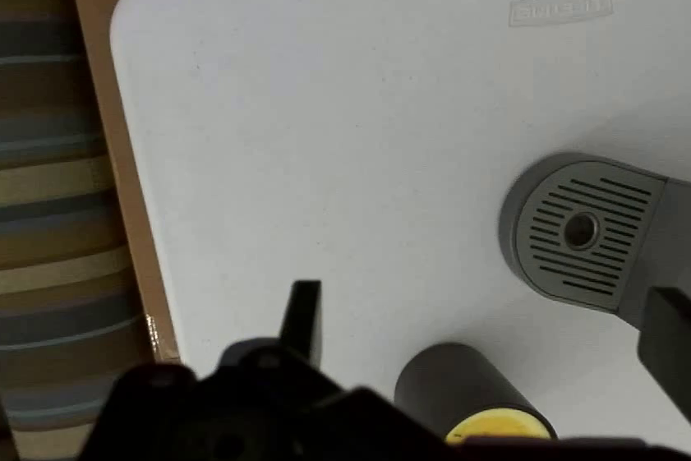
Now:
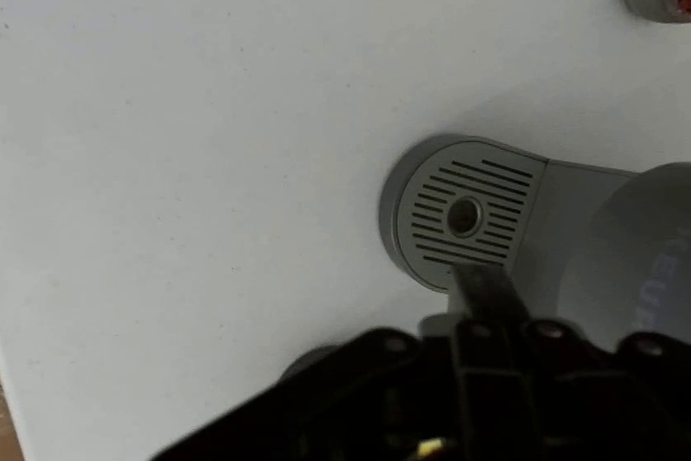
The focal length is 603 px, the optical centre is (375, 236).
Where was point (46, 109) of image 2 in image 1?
[225, 133]
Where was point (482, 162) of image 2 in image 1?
[601, 180]
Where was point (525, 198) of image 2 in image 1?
[643, 214]
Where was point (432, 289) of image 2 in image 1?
[546, 297]
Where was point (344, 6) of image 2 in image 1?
[476, 38]
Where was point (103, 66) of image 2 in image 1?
[270, 96]
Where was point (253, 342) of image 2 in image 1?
[382, 335]
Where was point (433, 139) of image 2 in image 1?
[554, 157]
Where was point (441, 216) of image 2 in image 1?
[559, 230]
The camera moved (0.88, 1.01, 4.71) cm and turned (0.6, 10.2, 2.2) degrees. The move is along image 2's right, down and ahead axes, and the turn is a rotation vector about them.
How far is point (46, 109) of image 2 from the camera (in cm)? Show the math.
Match in image 1: (225, 133)
Lens distortion: small
Corrected for the turn = (225, 133) rotated by (-0.6, -10.2, -2.2) degrees = (101, 141)
Shift in x = 101 − 46 = 55 px
Pixels from centre = 101 − 375 = -274 px
Depth = (focal length × move right − pixels from centre × move ahead) ÷ shift = (603 × 0.88 − (-274) × 4.71) ÷ 55 = (530.64 − (-1290.54)) ÷ 55 = 1821.18 ÷ 55 = 33.1 cm
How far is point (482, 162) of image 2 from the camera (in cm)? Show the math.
Match in image 1: (601, 180)
Lens distortion: small
Corrected for the turn = (601, 180) rotated by (-0.6, -10.2, -2.2) degrees = (483, 183)
Shift in y = 183 − 162 = 21 px
Pixels from centre = 183 − 236 = -53 px
Depth = (focal length × move down − pixels from centre × move ahead) ÷ shift = (603 × 1.01 − (-53) × 4.71) ÷ 21 = (609.03 − (-249.63)) ÷ 21 = 858.66 ÷ 21 = 40.9 cm
